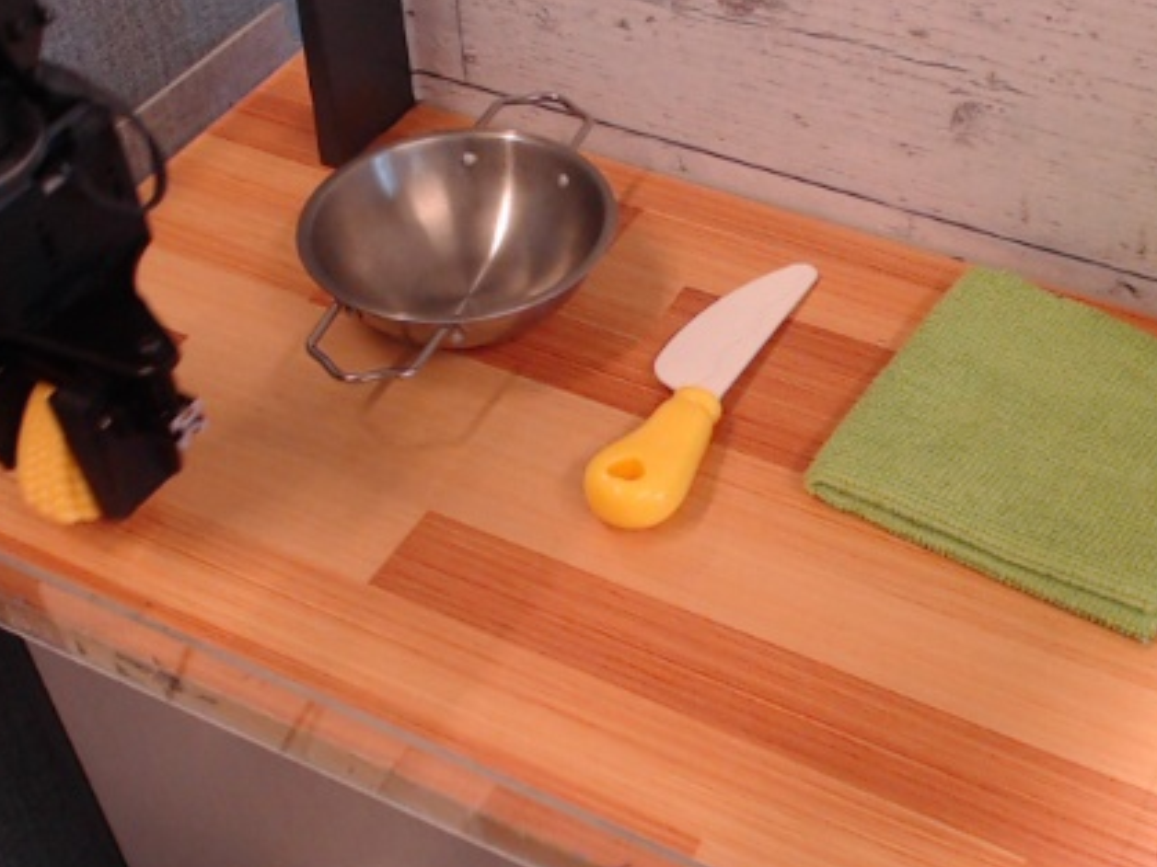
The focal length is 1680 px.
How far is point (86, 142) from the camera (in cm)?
40.4
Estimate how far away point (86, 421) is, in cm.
41.4
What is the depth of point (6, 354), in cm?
43.8
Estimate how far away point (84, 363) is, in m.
0.416
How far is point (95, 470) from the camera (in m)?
0.433
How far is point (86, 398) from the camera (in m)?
0.413
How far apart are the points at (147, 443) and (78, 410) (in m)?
0.035
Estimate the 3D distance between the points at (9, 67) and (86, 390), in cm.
8.1
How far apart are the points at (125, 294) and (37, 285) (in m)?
0.021
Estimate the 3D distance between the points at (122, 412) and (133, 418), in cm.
0.3
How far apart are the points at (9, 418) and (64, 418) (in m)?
0.052
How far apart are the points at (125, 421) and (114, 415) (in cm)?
0.5
